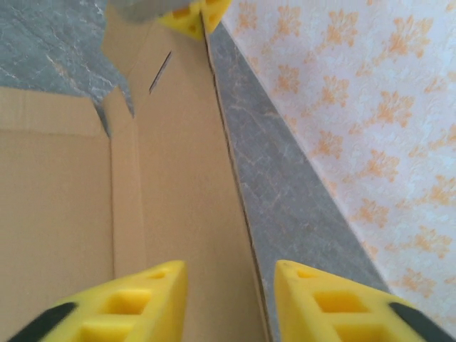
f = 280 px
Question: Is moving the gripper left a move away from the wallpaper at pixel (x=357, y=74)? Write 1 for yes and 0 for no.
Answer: 1

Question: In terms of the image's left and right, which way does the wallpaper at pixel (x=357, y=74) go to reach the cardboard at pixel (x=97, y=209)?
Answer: left

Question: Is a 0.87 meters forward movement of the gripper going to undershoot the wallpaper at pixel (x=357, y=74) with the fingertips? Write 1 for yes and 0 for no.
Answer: 0

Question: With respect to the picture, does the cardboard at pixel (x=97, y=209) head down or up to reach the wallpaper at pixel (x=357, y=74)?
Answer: up

